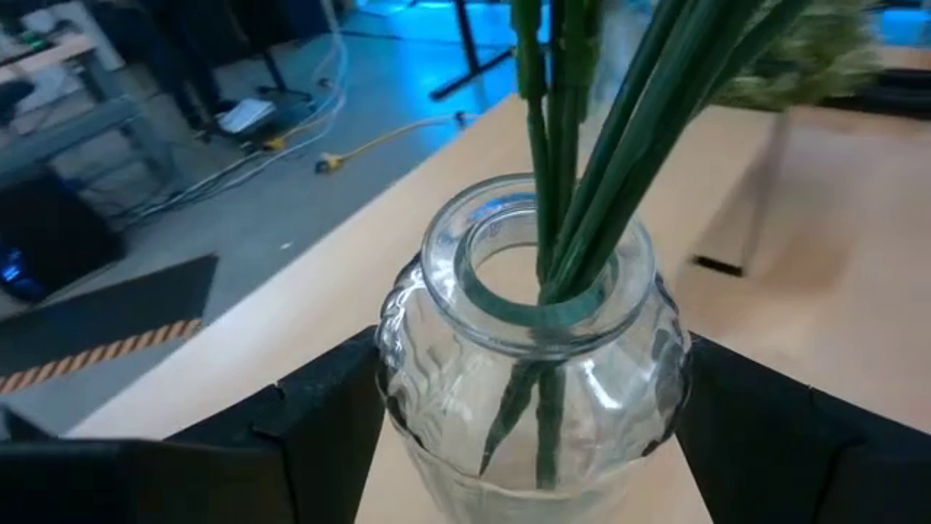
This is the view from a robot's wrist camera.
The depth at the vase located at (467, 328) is 8.1 cm.
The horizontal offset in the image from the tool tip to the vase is 1.0 cm to the left.
